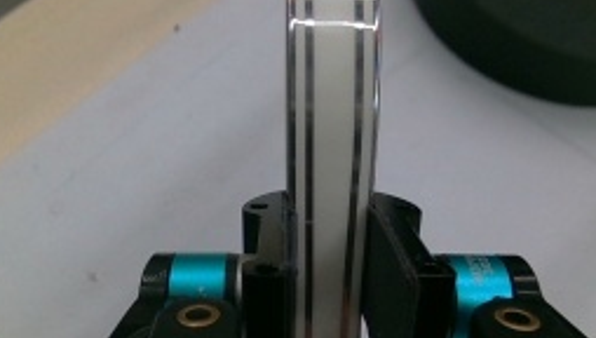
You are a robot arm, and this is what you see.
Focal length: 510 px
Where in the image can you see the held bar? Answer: x=329, y=179
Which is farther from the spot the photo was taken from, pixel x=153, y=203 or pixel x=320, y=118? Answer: Pixel x=153, y=203
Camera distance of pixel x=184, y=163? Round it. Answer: Roughly 21 cm
